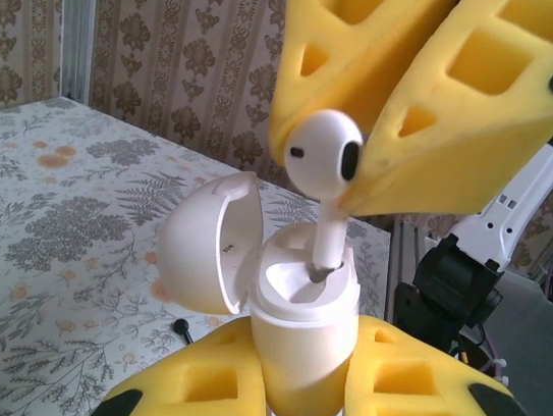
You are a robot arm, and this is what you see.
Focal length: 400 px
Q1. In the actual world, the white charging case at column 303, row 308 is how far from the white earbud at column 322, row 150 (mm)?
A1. 26 mm.

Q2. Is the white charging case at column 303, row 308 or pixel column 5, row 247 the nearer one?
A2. The white charging case at column 303, row 308.

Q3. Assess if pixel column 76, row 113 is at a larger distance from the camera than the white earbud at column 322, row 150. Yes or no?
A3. Yes.

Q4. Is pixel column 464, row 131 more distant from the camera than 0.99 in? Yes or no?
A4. Yes.

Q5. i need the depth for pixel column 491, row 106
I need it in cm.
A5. 5.9 cm.

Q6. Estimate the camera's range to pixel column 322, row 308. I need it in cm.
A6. 6.6 cm.

